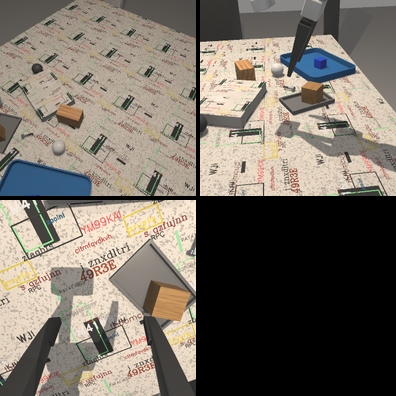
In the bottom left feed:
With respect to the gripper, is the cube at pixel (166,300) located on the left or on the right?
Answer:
right
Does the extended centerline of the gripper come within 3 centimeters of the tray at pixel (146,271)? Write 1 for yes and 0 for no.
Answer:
0
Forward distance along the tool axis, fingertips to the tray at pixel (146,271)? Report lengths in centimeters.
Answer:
about 12.6 centimeters
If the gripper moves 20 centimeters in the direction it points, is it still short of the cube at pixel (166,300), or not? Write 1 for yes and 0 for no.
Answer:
0
